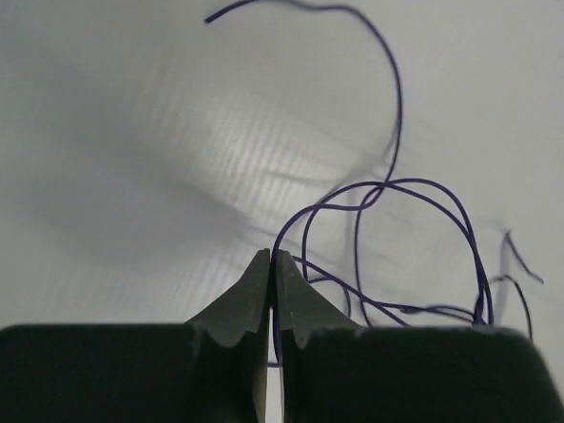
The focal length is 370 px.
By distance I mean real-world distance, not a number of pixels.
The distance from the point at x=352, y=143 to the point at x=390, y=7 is 2.5 in.
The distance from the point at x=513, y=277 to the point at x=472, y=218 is 2.4 in.
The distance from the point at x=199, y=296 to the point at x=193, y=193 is 2.0 in.
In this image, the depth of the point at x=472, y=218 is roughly 8.7 in.
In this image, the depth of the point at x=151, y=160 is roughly 6.1 in.
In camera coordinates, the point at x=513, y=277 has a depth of 9.7 in.
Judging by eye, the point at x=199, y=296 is 7.0 in from the camera.
